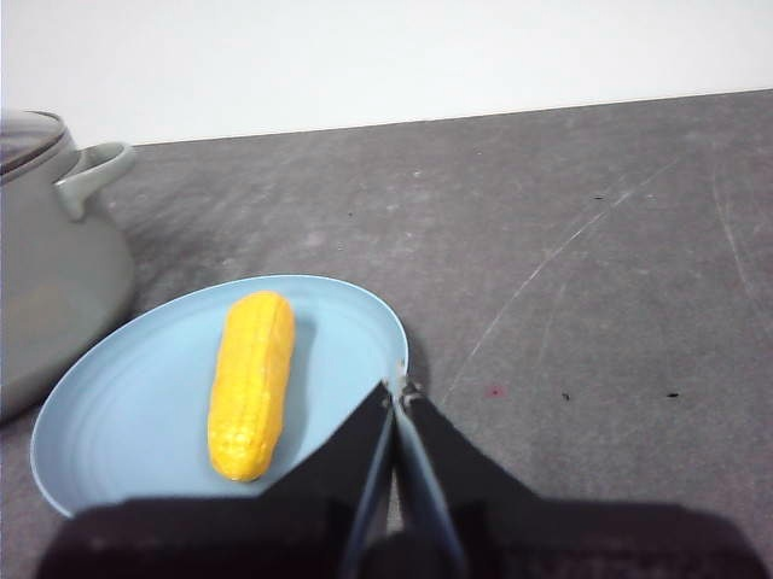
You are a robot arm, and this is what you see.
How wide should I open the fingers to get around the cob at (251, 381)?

36 millimetres

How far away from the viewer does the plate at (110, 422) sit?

304 millimetres

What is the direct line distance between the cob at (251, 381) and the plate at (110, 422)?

96 millimetres

